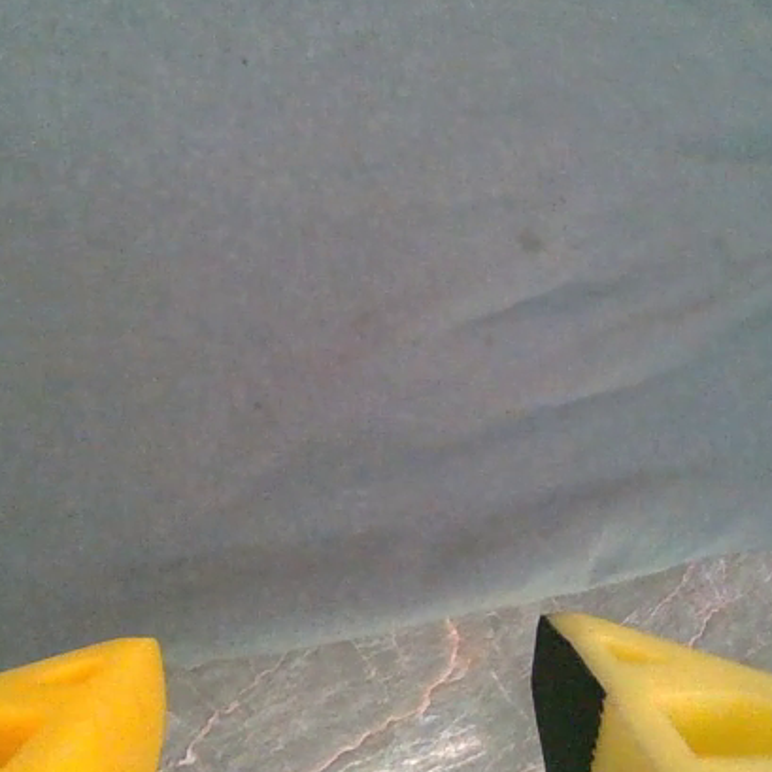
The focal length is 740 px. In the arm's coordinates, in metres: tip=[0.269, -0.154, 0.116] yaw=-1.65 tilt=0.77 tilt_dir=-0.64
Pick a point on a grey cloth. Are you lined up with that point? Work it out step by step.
Grey cloth: pixel (278, 287)
Going straight down, the gripper lands at: (162, 587)
Offset right in the picture ≈ 0.031 m
Offset up in the picture ≈ 0.081 m
Picture right, in the arm's axes = (cos(yaw), sin(yaw)) = (cos(-1.65), sin(-1.65)) = (-0.079, -0.997)
Picture up, in the arm's axes = (-sin(yaw), cos(yaw)) = (0.997, -0.079)
Move = offset right × picture right + offset up × picture up = 0.031 × (-0.079, -0.997) + 0.081 × (0.997, -0.079) = (0.078, -0.037) m
New position = tip + move = (0.269, -0.154) + (0.078, -0.037) = (0.347, -0.191) m
Distance to move = √(0.078² + (-0.037)²) = 0.086 m
Lined up (within 0.02 m)? 0.086 ≥ 0.02, so no
